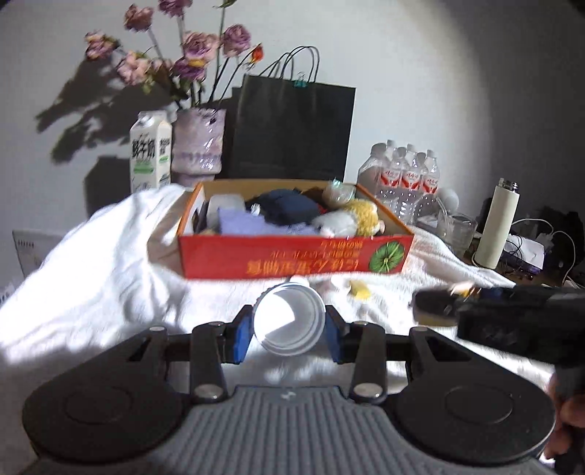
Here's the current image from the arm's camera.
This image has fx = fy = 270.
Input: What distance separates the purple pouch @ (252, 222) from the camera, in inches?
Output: around 15.6in
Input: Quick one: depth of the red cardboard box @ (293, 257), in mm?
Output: around 346mm
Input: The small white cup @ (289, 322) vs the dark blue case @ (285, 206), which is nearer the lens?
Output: the small white cup
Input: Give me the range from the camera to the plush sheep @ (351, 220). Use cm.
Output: around 39.8cm
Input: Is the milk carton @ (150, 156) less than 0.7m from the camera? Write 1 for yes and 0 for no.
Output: 1
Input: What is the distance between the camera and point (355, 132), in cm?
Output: around 64.5cm
